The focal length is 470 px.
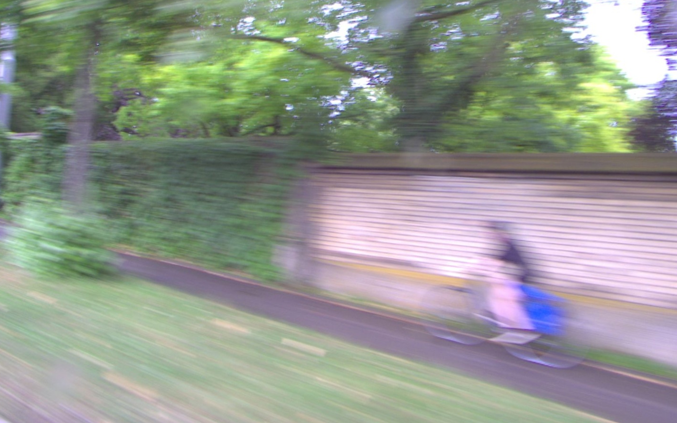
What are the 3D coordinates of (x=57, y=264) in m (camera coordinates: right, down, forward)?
(-3.58, 0.65, 5.90)

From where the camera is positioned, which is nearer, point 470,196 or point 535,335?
point 535,335

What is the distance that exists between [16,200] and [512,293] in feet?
45.5

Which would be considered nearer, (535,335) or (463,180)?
(535,335)

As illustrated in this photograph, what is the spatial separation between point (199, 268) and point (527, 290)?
627 centimetres

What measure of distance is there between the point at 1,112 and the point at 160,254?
8.38 metres

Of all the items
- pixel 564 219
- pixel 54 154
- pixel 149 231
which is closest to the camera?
pixel 564 219

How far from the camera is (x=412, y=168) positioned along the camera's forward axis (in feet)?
24.4

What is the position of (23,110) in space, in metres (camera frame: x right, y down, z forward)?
(-10.90, -3.36, 16.10)

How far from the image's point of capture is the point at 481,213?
7.00 meters

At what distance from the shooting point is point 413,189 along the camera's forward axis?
24.8 ft

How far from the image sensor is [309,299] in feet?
25.2

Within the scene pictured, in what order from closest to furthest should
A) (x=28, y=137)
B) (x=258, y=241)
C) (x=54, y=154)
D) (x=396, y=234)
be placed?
(x=396, y=234) → (x=258, y=241) → (x=54, y=154) → (x=28, y=137)

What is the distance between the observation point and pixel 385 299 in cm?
758

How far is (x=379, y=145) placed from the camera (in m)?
25.8

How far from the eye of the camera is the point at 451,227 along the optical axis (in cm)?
718

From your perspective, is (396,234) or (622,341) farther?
(396,234)

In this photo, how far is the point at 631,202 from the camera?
19.9 feet

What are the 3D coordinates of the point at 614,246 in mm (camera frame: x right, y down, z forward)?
(3553, 430, 6094)

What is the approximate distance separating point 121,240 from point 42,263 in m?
5.09

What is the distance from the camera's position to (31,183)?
12.8m

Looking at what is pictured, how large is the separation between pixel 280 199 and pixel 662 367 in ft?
20.4

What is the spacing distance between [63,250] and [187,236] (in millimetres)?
4042
